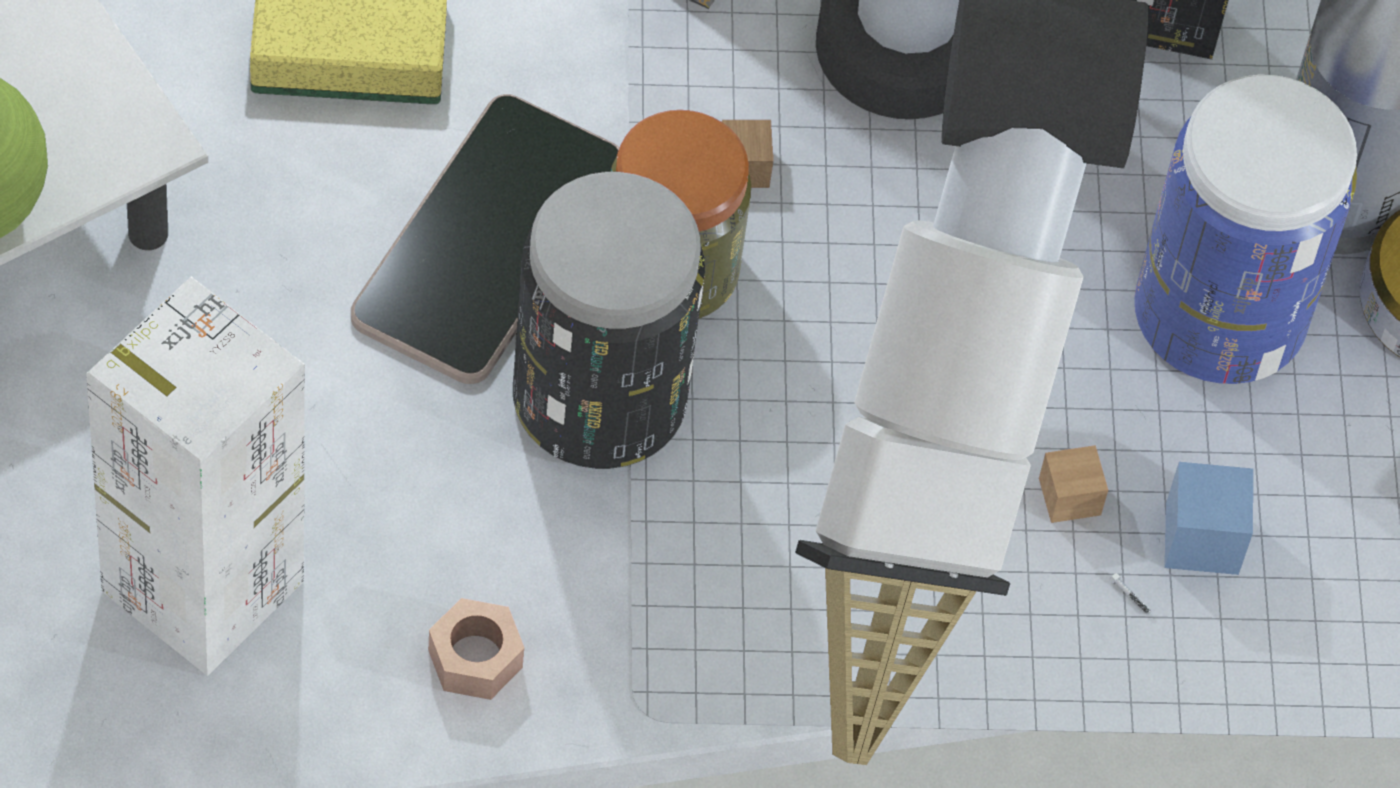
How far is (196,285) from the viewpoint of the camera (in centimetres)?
215.6

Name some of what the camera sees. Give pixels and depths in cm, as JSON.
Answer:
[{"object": "phone", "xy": [475, 240], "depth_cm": 240.2}, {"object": "nut", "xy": [484, 626], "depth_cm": 229.3}]

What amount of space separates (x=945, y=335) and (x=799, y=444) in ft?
1.419

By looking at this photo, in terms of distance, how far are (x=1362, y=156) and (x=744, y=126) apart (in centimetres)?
29.9

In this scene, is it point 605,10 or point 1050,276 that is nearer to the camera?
point 1050,276

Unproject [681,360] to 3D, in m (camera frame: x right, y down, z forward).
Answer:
(-0.009, -0.015, 2.293)

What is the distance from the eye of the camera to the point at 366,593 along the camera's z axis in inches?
90.94

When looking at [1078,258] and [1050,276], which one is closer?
[1050,276]

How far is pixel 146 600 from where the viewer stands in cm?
226.8

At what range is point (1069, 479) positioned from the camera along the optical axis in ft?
7.670

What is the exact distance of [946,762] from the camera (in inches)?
117.28

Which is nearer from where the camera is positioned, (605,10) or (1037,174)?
(1037,174)

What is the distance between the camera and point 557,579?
2321mm

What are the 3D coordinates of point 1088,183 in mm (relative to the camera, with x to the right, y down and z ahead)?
(191, -103, 2453)

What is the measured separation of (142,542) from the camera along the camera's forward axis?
7.290 ft

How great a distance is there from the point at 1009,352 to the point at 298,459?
40.2cm

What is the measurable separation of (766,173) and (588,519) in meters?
0.206

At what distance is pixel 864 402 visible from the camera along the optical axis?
1963 millimetres
